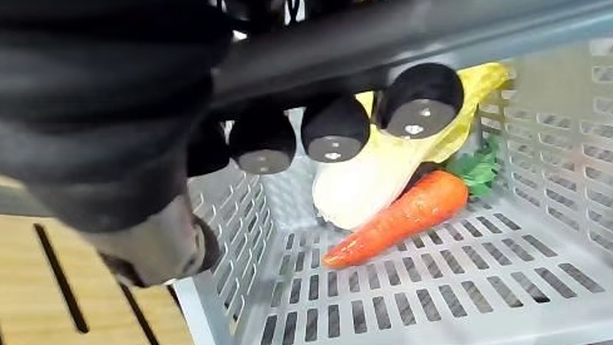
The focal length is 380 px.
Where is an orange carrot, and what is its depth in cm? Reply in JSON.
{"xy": [439, 196], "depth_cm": 32.2}
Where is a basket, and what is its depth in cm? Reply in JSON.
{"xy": [553, 262], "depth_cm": 26.1}
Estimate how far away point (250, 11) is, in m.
0.089
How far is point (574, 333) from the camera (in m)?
0.218
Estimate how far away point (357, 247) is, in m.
0.331
